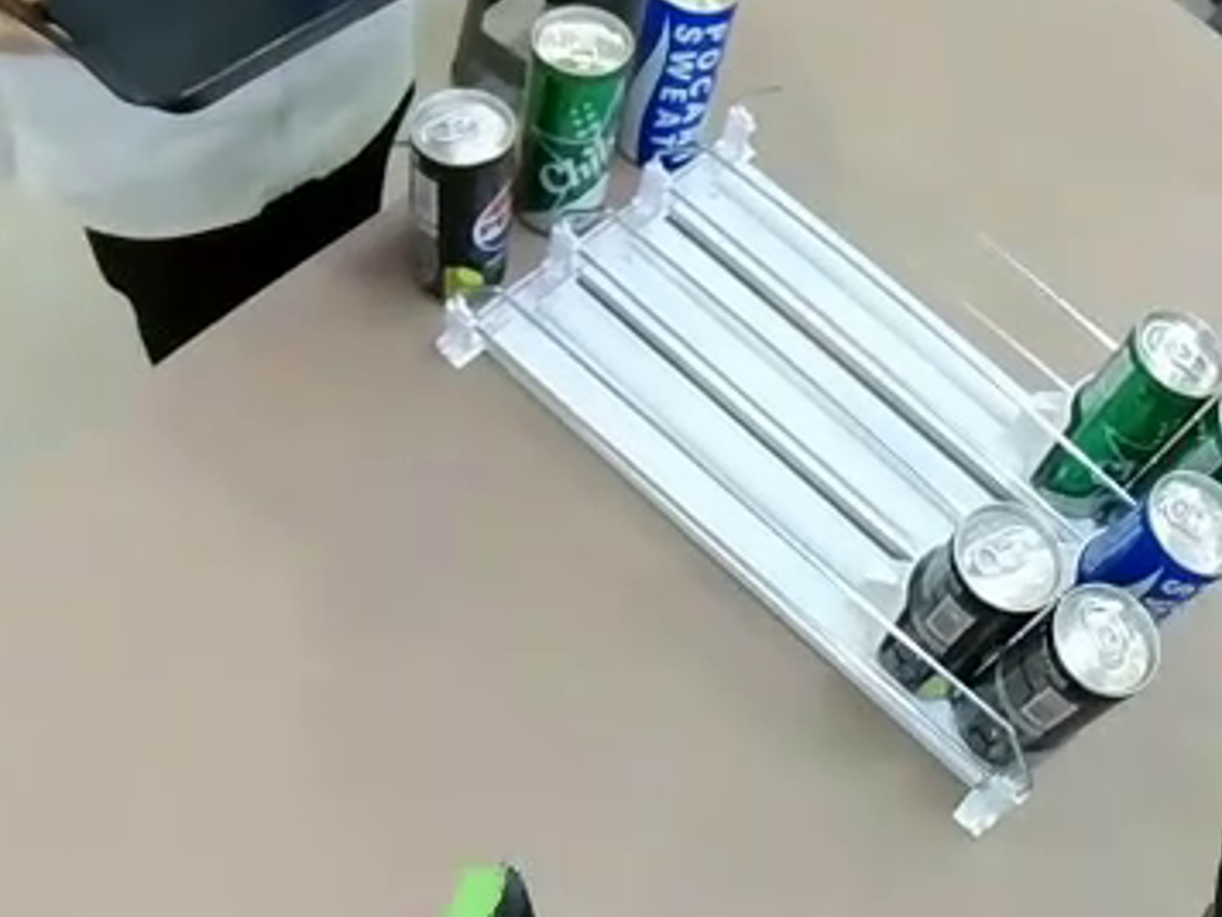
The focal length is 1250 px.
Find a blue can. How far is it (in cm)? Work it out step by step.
Location: (1175, 544)
Edges: (1130, 510), (1202, 588)
Apparent span = sqrt((1202 - 1130)^2 + (588 - 510)^2) = 106 px
Actual span: about 4.8 cm
Depth = focal length * actual span / apparent span = 1250 * 4.8 / 106 = 56.6 cm
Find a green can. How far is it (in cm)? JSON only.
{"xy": [581, 46], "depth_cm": 58.9}
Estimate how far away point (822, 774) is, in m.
0.594
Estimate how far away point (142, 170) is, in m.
0.809
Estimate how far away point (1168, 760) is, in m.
0.646
